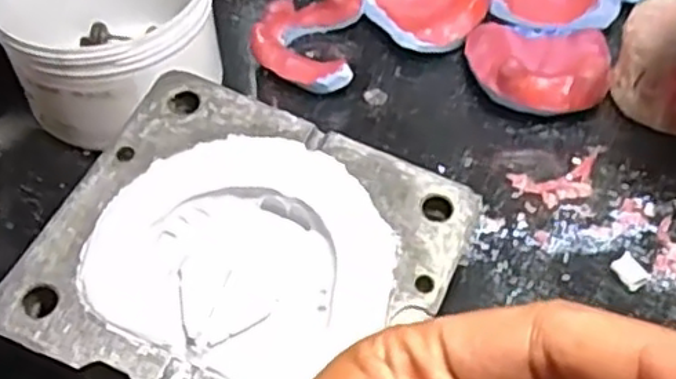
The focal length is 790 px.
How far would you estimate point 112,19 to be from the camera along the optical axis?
0.408m

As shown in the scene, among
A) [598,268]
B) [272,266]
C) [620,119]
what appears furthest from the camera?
[620,119]

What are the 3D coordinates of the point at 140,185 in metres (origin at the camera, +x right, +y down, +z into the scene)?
(-0.067, -0.001, 0.270)

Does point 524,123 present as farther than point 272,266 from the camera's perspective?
Yes

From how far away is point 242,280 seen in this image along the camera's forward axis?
249 mm

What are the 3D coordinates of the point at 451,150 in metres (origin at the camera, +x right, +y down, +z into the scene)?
(0.052, -0.017, 0.355)

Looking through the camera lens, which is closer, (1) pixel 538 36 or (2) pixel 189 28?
(2) pixel 189 28

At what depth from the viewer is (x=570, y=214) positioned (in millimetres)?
329

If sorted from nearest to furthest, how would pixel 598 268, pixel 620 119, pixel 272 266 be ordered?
pixel 272 266
pixel 598 268
pixel 620 119

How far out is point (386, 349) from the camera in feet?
0.575

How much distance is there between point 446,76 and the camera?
391mm

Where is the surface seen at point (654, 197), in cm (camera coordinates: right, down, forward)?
(13.6, 0.4, 33.4)

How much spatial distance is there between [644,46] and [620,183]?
0.205 ft

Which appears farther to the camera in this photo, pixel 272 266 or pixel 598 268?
pixel 598 268

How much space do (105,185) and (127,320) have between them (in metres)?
0.050

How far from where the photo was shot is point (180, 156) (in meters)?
0.277

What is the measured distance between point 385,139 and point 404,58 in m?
0.059

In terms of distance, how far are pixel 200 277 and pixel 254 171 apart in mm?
47

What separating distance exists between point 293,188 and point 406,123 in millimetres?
111

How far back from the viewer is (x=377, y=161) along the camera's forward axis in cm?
28.1

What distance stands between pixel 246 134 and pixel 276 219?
0.033 meters

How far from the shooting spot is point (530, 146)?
1.171 feet

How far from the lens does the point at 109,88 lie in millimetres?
327
